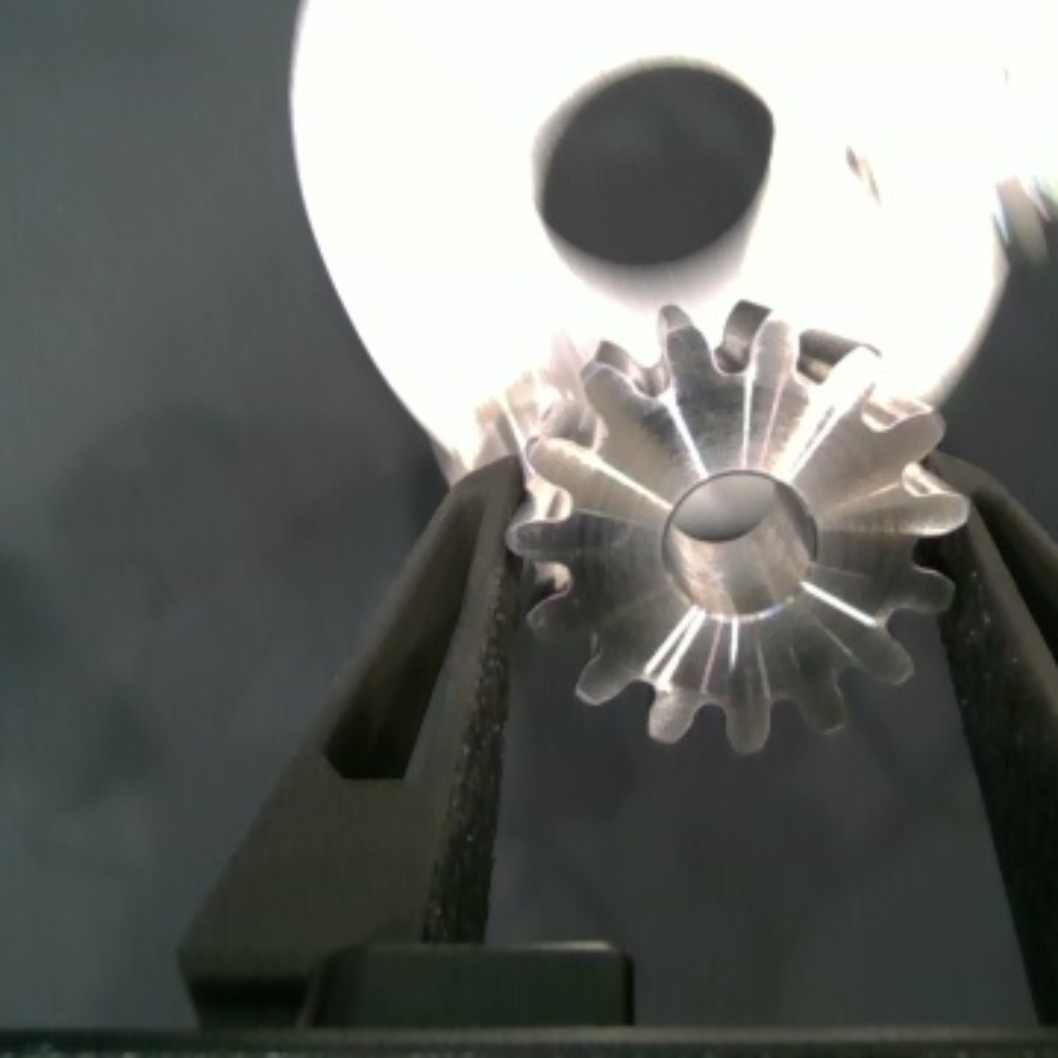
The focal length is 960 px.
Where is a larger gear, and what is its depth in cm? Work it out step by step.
Position in the image: (739, 530)
Opposite edges: (527, 457), (938, 608)
Size in pixels = √((938 - 527)² + (608 - 457)²) = 438 px
Real size ≈ 4.8 cm
Depth = focal length · real size / size in pixels = 960 · 4.8 / 438 = 10.5 cm
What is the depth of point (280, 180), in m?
0.20
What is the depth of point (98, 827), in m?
0.24
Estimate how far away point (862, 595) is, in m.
0.10
